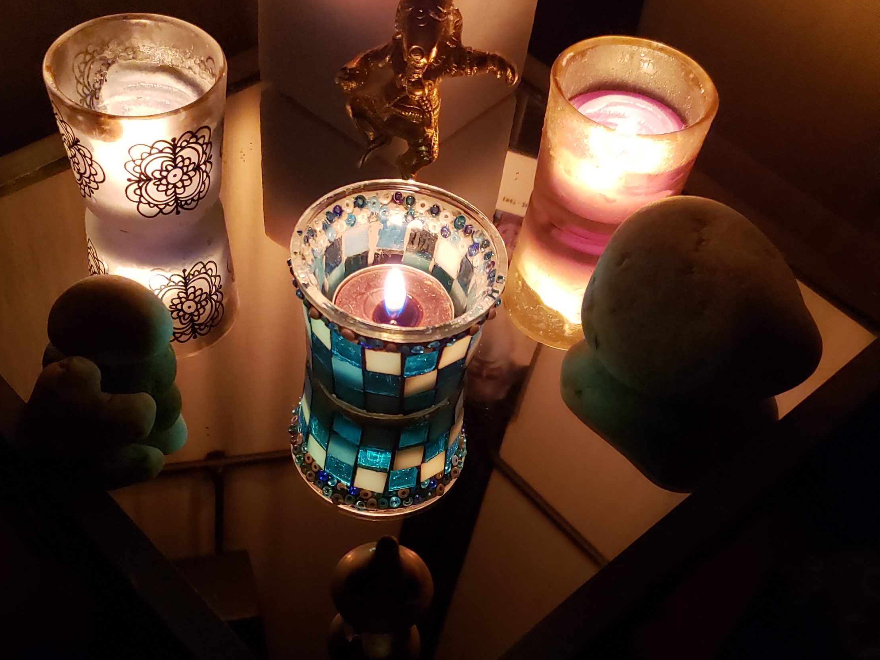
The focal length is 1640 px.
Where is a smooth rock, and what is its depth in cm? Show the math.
Location: (698, 306)
Edges: (600, 261), (817, 363)
Span in pixels = √((817 - 600)² + (363 - 261)²) = 240 px
Physical span ≈ 7.8 cm
Depth = focal length × physical span / span in pixels = 1640 × 7.8 / 240 = 53.3 cm
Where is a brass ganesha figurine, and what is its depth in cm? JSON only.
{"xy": [414, 74], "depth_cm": 57.5}
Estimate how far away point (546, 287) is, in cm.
61.5
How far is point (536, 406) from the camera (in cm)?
58.1
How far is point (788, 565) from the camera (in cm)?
63.1
